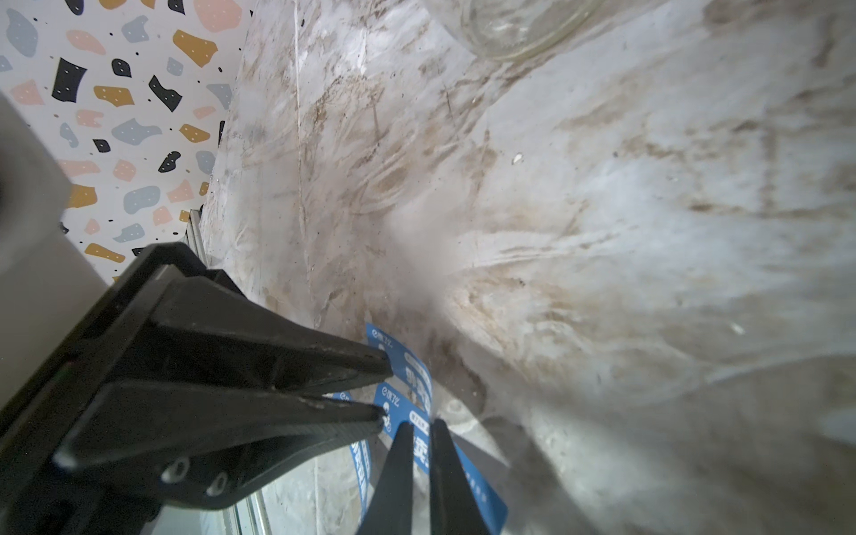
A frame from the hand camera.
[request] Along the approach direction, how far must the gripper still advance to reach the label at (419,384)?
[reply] 0.032 m.
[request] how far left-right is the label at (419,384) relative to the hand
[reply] Left by 0.002 m.
